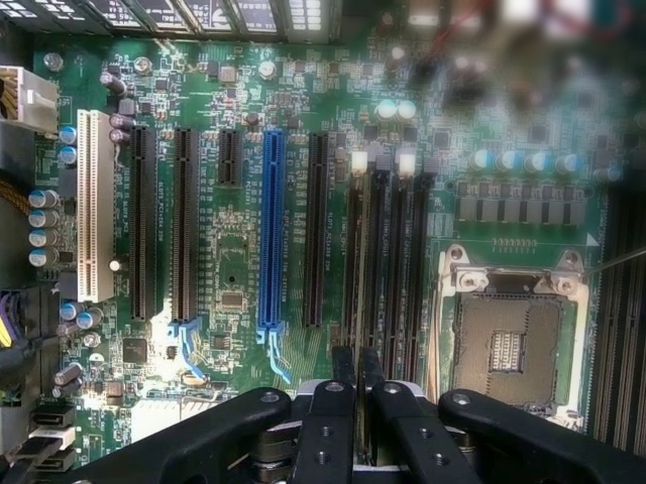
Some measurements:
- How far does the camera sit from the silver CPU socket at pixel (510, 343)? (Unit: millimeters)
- It's roughly 192 mm from the lens.
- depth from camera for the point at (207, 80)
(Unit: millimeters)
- 183 mm or so.
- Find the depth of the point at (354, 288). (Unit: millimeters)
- Looks like 189 mm.
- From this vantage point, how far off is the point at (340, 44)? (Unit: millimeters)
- Roughly 183 mm.
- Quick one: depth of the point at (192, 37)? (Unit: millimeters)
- Close to 182 mm.
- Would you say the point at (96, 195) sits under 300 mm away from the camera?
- Yes
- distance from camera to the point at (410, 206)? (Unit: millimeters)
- Approximately 187 mm.
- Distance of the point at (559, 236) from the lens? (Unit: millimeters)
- The point at (559, 236) sits about 189 mm away.
